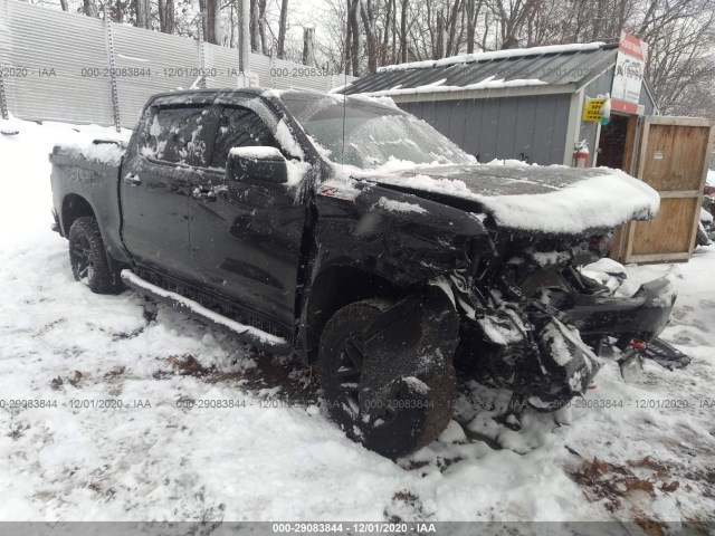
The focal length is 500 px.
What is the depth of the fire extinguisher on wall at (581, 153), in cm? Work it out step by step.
Edges: (582, 140), (579, 167)
True span ≈ 34.8 cm
Span in pixels = √((582 - 579)² + (167 - 140)²) = 27 px
Distance from the camera = focal length · true span / span in pixels = 500 · 34.8 / 27 = 644.4 cm
